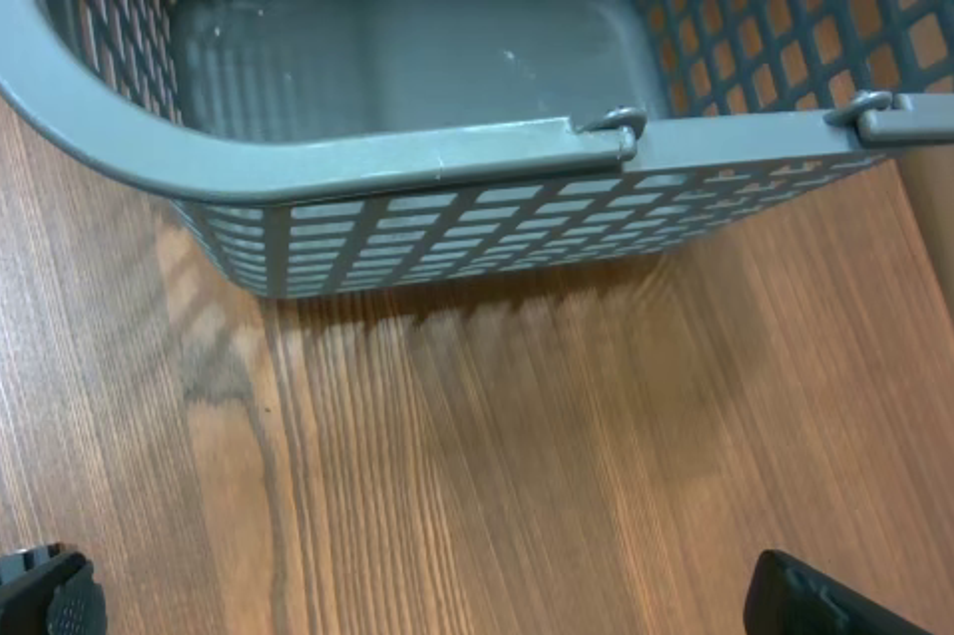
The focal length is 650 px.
Does the basket near 387,142 lie closer than 20 cm to the tips of the claw?
yes
